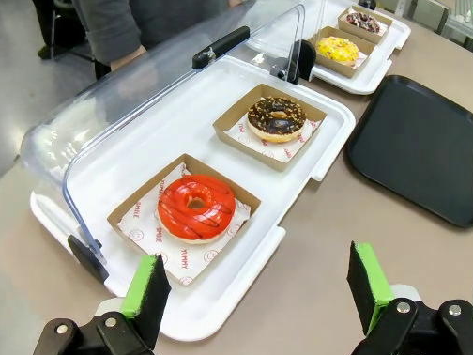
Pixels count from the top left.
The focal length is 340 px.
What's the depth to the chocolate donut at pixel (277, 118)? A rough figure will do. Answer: approximately 533 millimeters
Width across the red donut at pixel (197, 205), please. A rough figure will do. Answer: approximately 90 millimeters
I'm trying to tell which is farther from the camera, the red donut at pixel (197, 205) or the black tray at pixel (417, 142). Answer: the black tray
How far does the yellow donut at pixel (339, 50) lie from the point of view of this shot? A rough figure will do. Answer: approximately 692 millimeters
